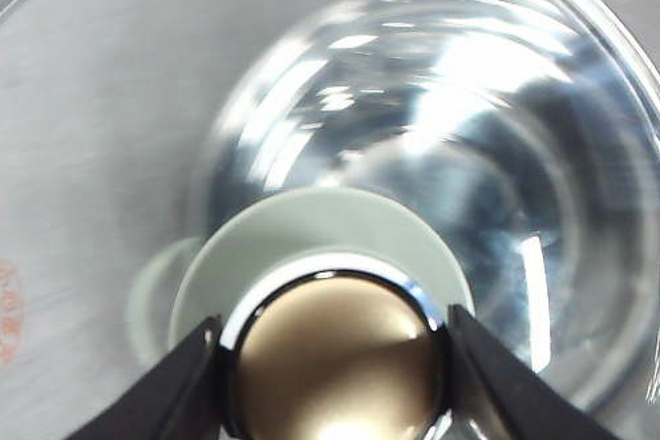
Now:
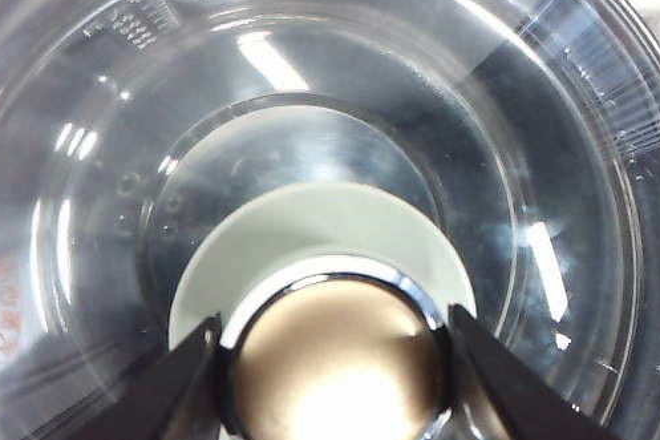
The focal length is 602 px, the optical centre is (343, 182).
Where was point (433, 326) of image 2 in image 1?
moved
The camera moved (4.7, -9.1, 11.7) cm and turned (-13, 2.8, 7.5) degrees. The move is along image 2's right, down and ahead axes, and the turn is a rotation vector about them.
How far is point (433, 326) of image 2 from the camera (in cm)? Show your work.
Match in image 1: it moved, so can't triangulate
Depth by eye ≈ 11.6 cm
